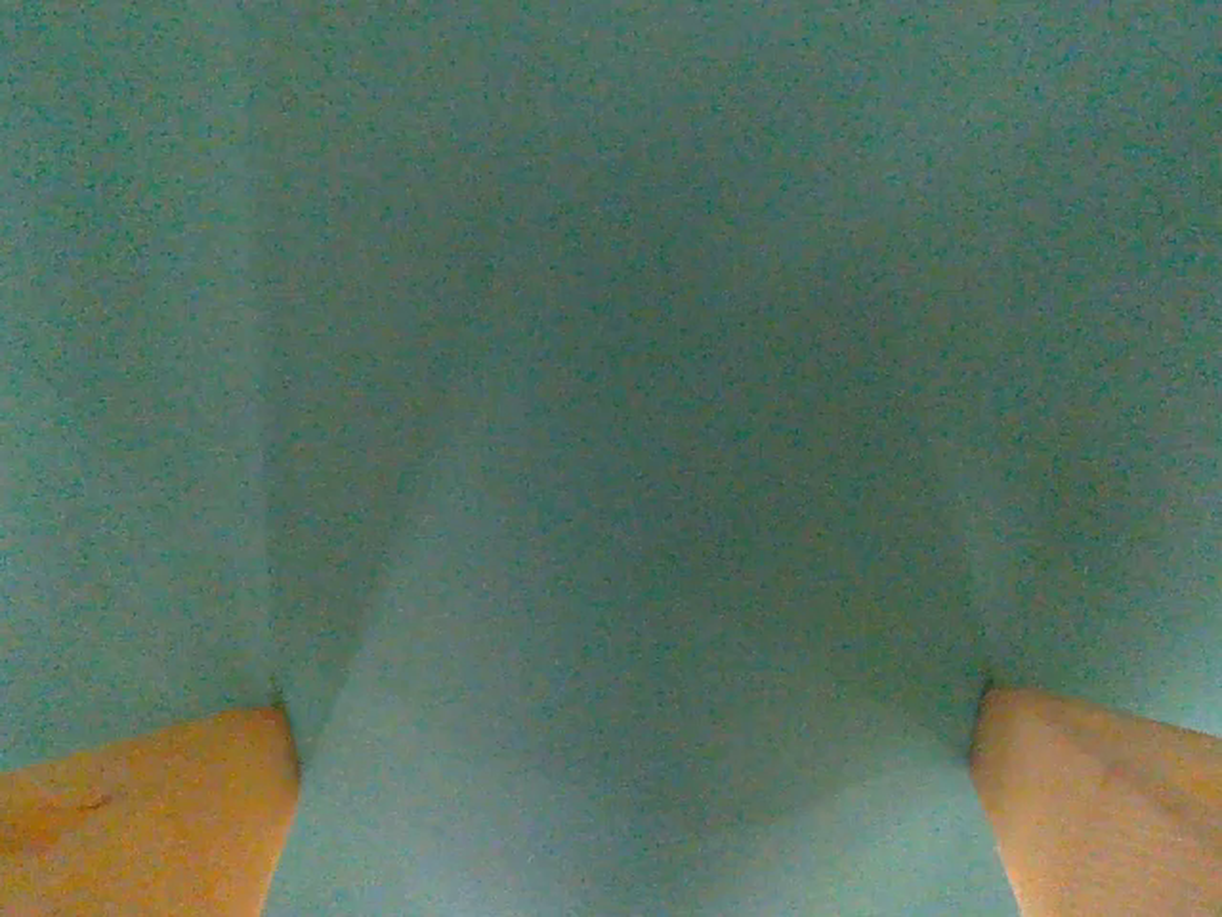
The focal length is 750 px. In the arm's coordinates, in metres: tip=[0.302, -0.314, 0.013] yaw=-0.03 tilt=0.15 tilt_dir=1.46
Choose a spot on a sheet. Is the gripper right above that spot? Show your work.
Sheet: at (611, 383)
Where the gripper would land: (631, 732)
Offset right in the image ≈ -0.001 m
Offset up in the image ≈ 0.045 m
Image right, in the arm's axes = (cos(yaw), sin(yaw)) = (cos(-0.03), sin(-0.03)) = (1.000, -0.030)
Image up, in the arm's axes = (-sin(yaw), cos(yaw)) = (0.030, 1.000)
Move = offset right × image right + offset up × image up = -0.001 × (1.000, -0.030) + 0.045 × (0.030, 1.000) = (0.000, 0.045) m
Goal = tip + move = (0.302, -0.314) + (0.000, 0.045) = (0.302, -0.269) m
Length of the move = √(0.000² + 0.045²) = 0.045 m
Lined up (within 0.02 m)? 0.045 ≥ 0.02, so no
